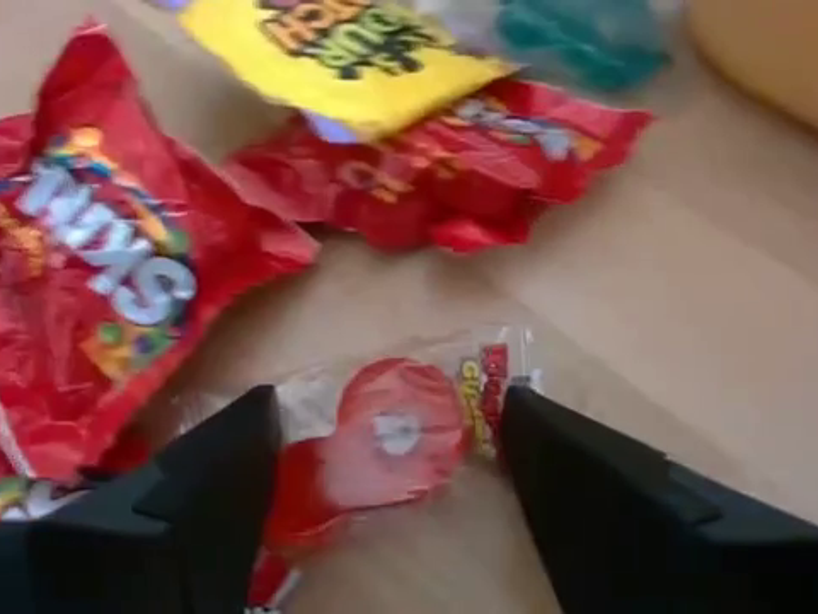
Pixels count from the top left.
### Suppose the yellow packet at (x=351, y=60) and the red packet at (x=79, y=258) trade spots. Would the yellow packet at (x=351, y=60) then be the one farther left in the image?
yes

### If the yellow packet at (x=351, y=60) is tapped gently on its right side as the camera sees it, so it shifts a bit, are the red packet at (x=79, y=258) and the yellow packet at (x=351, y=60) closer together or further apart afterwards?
closer together

